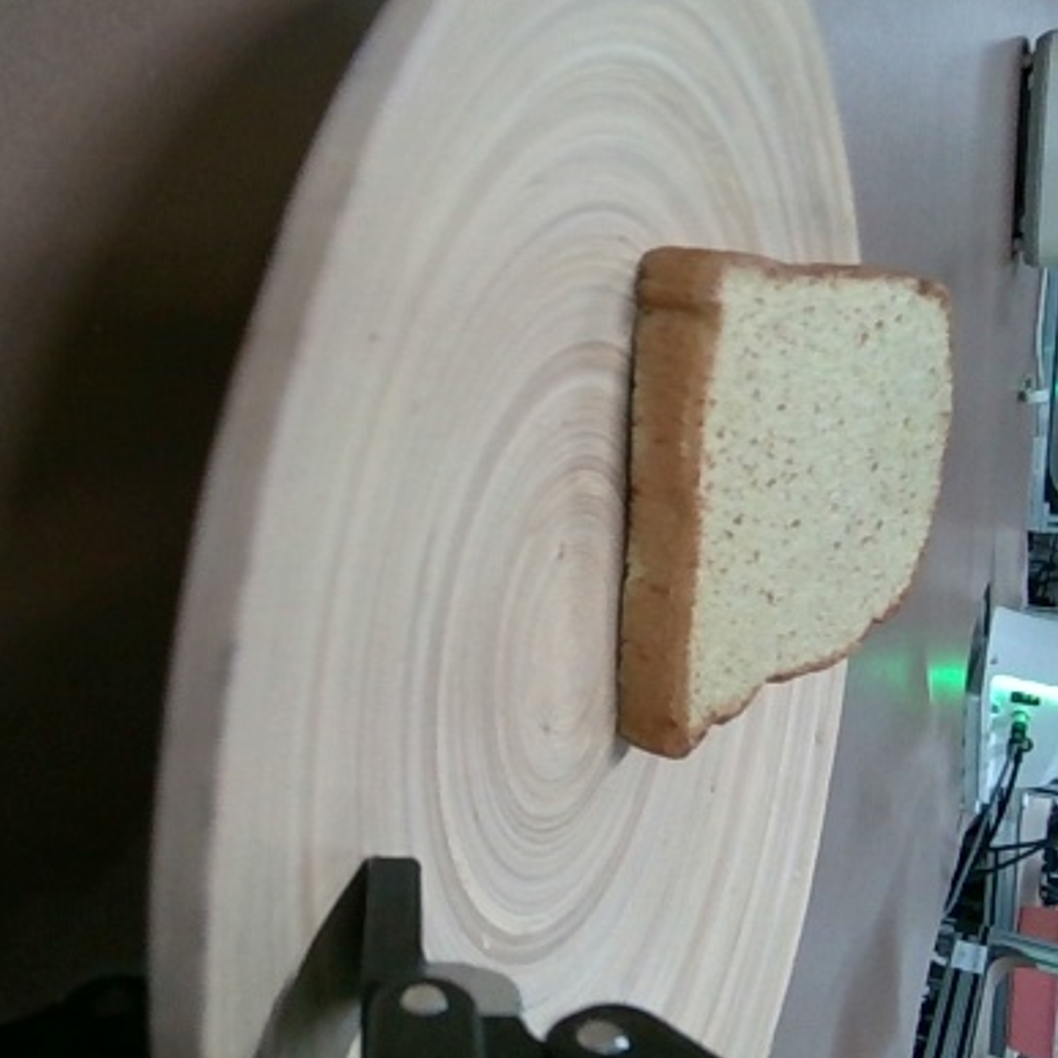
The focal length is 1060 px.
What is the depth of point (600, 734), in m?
0.243
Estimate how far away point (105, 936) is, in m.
0.144
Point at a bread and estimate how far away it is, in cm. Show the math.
Location: (783, 479)
Edge pixels: (772, 680), (798, 266)
Size in pixels = sqrt((798 - 772)^2 + (680 - 266)^2) = 415 px
Physical size ≈ 10.3 cm
Depth = focal length * physical size / size in pixels = 1060 * 10.3 / 415 = 26.3 cm
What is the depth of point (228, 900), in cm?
9.9
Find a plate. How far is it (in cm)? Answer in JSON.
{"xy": [466, 537], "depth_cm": 18.5}
